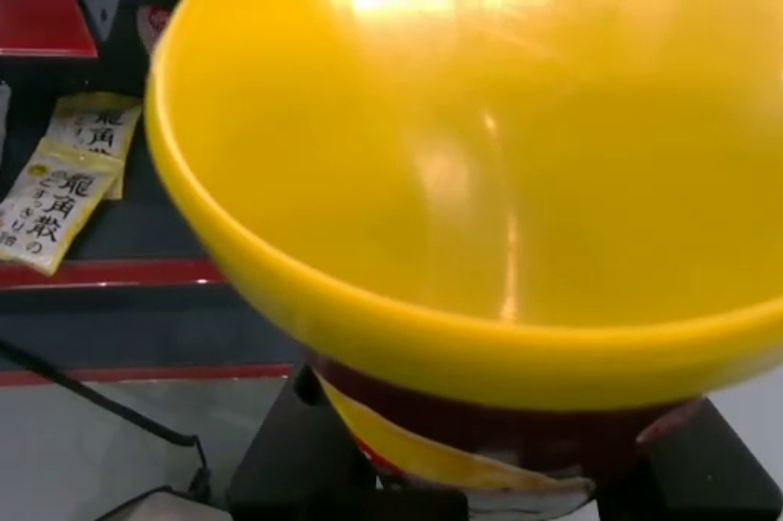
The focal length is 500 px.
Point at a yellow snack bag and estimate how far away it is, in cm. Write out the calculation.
Position in the image: (29, 229)
Endpoints: (10, 259), (84, 151)
Apparent size = √((84 − 10)² + (259 − 151)²) = 131 px
Real size ≈ 18.3 cm
Depth = focal length × real size / apparent size = 500 × 18.3 / 131 = 69.8 cm
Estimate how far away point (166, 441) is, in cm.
104.7
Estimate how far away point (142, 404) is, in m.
1.074
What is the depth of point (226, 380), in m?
1.106
